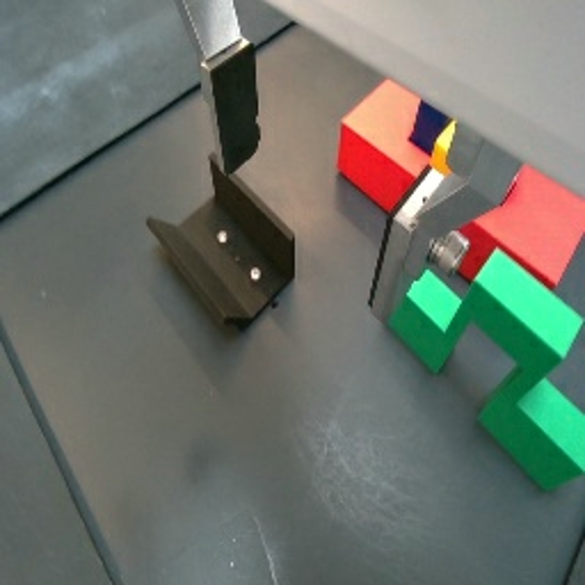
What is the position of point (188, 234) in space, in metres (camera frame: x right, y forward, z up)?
(-0.102, 0.374, 0.046)

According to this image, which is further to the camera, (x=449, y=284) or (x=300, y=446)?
(x=449, y=284)

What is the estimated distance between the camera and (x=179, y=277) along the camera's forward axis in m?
0.36

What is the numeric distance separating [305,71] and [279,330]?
32.1cm

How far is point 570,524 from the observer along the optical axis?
0.867 ft

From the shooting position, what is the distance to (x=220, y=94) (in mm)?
139

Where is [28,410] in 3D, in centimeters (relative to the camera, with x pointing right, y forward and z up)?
(-21.0, 28.8, -7.2)

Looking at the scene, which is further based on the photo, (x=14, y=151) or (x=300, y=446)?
(x=14, y=151)

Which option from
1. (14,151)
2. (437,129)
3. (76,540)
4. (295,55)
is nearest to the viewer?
(76,540)

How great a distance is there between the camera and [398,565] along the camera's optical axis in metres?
0.25

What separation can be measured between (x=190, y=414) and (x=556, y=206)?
0.36m

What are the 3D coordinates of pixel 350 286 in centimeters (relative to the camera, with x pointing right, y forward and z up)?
(6.4, 35.4, 0.4)

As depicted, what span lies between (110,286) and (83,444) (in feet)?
0.39

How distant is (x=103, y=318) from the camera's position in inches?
13.34

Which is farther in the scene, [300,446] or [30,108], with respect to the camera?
[30,108]

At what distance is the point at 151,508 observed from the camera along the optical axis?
0.880 feet

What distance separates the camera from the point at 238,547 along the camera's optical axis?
0.844 feet

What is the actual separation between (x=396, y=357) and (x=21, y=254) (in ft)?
1.27

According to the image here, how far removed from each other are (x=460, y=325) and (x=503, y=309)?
1.52 inches

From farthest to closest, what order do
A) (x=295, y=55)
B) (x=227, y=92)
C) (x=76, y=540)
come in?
(x=295, y=55), (x=76, y=540), (x=227, y=92)

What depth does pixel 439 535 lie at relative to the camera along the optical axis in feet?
0.85

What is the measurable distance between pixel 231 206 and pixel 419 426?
0.24 metres

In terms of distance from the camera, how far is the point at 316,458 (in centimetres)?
28.4
